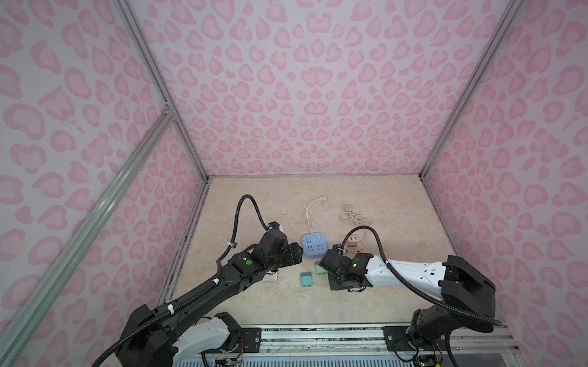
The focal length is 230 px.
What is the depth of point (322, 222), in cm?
104.9
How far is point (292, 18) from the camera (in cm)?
75.5
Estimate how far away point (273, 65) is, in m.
0.858
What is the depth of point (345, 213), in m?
1.065
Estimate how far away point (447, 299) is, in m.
0.427
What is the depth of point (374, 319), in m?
0.790
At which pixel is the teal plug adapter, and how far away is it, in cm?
(307, 279), 86.2 cm
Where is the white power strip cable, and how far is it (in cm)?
(322, 198), 111.2 cm
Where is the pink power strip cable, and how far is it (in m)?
(346, 211), 1.056 m
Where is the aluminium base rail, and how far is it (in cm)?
(334, 342), 75.1 cm
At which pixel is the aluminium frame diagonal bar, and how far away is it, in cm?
(69, 251), 53.2 cm
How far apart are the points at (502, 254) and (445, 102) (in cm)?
62.3
